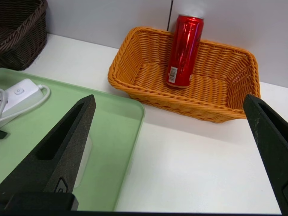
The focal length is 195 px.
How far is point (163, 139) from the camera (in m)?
0.402
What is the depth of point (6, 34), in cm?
52.8
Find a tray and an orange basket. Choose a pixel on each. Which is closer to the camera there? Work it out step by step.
Tray: at (108, 126), depth ≈ 40.7 cm
Orange basket: at (228, 74), depth ≈ 48.2 cm
Comparison: 40.7 < 48.2
Closer: tray
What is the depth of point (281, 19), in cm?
38.8
